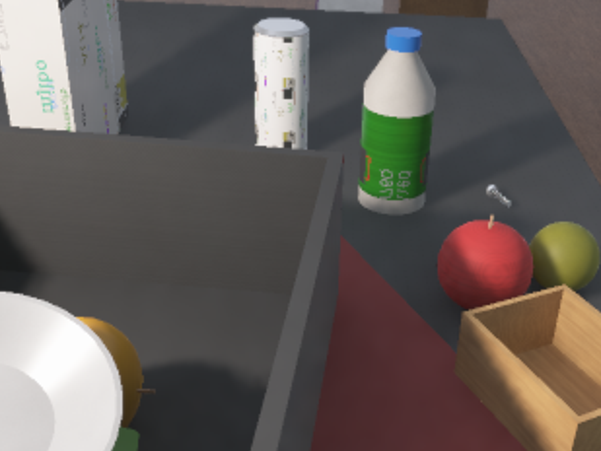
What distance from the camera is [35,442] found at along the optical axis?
406mm

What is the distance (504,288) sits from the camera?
601mm

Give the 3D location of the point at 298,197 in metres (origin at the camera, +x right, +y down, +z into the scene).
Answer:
(-0.001, -0.020, 0.607)

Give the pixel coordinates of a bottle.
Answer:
(397,127)

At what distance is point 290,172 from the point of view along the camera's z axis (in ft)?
1.96

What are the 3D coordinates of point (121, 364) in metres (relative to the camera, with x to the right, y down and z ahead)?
(-0.099, 0.077, 0.475)

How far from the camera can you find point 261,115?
852 millimetres

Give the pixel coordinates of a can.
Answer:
(281, 82)

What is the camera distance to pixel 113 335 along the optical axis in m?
0.48

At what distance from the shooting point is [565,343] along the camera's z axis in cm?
58.1

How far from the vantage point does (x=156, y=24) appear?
128.1 cm

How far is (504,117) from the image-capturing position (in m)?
0.99
